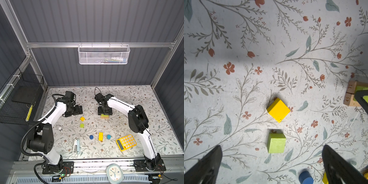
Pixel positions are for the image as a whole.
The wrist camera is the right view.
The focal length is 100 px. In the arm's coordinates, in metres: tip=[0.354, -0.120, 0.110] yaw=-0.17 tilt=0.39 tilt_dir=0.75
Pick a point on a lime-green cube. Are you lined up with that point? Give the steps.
Lime-green cube: pixel (276, 142)
Spot straight below the gripper: (257, 113)
Error right in the picture ~ 0.031 m
Error up in the picture ~ -0.052 m
Picture right, in the arm's axes = (cos(yaw), sin(yaw)) = (cos(-0.17), sin(-0.17)) = (0.986, -0.169)
Picture up, in the arm's axes = (-sin(yaw), cos(yaw)) = (0.169, 0.986)
Move = error right * picture right + error up * picture up = 0.031 * (0.986, -0.169) + (-0.052) * (0.169, 0.986) = (0.022, -0.057) m
New position = tip + move = (0.354, -0.120) + (0.022, -0.057) = (0.376, -0.177) m
Distance to move = sqrt(0.022**2 + (-0.057)**2) = 0.061 m
Lined up (within 0.02 m)? 0.061 >= 0.02, so no
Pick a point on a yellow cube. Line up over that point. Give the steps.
Yellow cube: pixel (278, 109)
Spot straight below the gripper: (257, 113)
Error right in the picture ~ 0.034 m
Error up in the picture ~ 0.008 m
Picture right, in the arm's axes = (cos(yaw), sin(yaw)) = (cos(-0.17), sin(-0.17)) = (0.986, -0.169)
Picture up, in the arm's axes = (-sin(yaw), cos(yaw)) = (0.169, 0.986)
Move = error right * picture right + error up * picture up = 0.034 * (0.986, -0.169) + 0.008 * (0.169, 0.986) = (0.035, 0.002) m
New position = tip + move = (0.354, -0.120) + (0.035, 0.002) = (0.389, -0.118) m
Distance to move = sqrt(0.035**2 + 0.002**2) = 0.035 m
Lined up before the move (within 0.02 m)? 0.035 >= 0.02, so no
